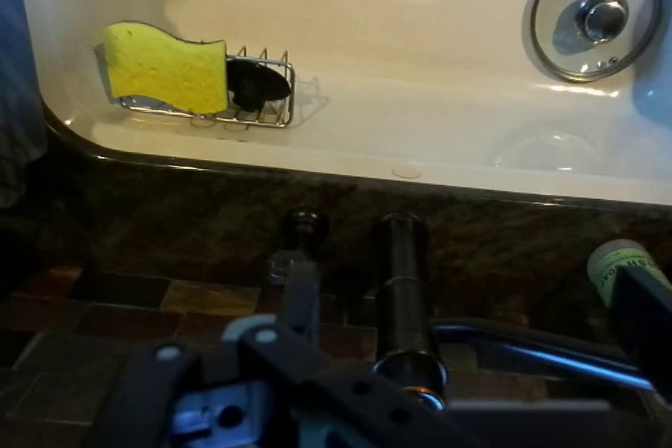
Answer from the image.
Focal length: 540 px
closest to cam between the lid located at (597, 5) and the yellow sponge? yellow sponge
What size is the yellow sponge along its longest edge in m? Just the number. 0.117
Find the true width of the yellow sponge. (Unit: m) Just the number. 0.065
